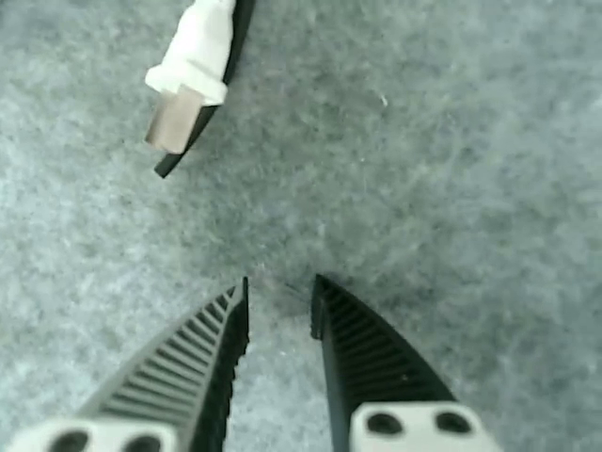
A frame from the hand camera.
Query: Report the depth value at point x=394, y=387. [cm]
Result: 8.0 centimeters
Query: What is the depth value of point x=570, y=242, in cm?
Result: 10.7 centimeters
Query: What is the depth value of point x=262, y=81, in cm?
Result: 10.5 centimeters
